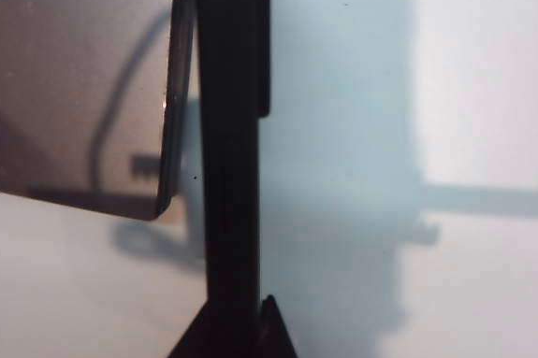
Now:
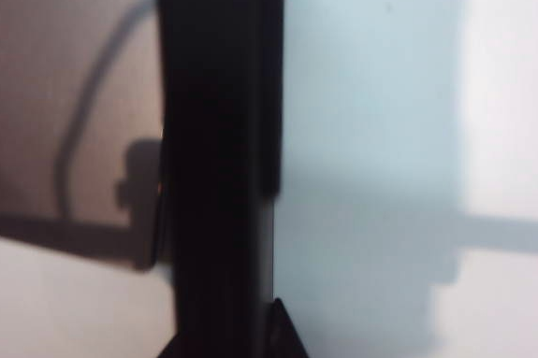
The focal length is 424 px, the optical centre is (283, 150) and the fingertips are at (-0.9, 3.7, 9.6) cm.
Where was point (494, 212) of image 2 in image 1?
[448, 182]
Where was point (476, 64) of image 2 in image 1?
[425, 52]
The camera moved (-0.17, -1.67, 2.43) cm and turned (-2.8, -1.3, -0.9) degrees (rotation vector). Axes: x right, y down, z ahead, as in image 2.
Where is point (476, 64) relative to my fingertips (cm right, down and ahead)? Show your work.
Match in image 1: (425, 52)
Lens distortion: small
Corrected for the turn = (425, 52) rotated by (2.8, 1.3, 0.9) degrees = (439, 31)
Shift in x = 439 - 476 = -37 px
Pixels from centre = 439 - 283 = 156 px
Depth = (focal length * move right - pixels from centre * move ahead) / shift = (424 * (-0.17) - 156 * 2.43) / (-37) = (-72.08 - 379.08) / (-37) = -451.16 / (-37) = 12.2 cm
Right of the camera = (x - centre x) * depth / focal length = (476 - 283) * 12.2 / 424 = 5.6 cm
Down from the camera = (y - centre y) * depth / focal length = (64 - 150) * 12.2 / 424 = -2.5 cm
From the fingertips = (right, down, depth) - fingertips = (5.6, -2.5, 12.2) - (-0.9, 3.7, 9.6) = (6.5, -6.2, 2.6) cm
Between the fingers? no
